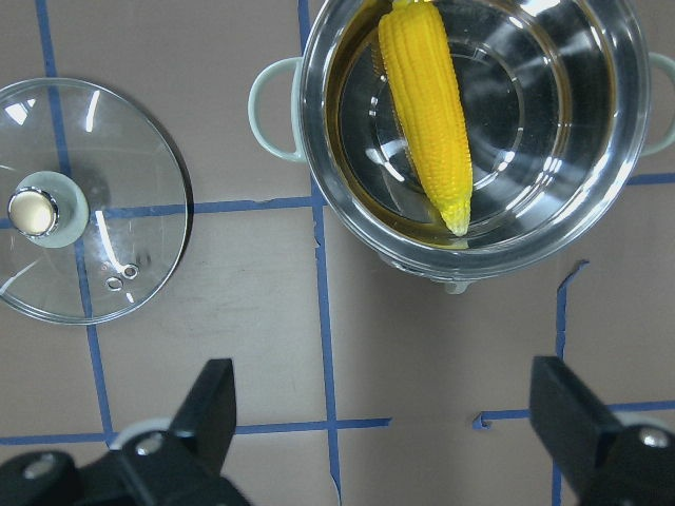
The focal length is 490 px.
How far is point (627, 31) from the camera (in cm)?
32.1
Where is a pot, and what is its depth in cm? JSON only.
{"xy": [319, 110], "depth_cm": 33.8}
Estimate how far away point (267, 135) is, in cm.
46.4
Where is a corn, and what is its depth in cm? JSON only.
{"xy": [428, 110], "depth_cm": 36.8}
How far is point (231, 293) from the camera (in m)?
0.493
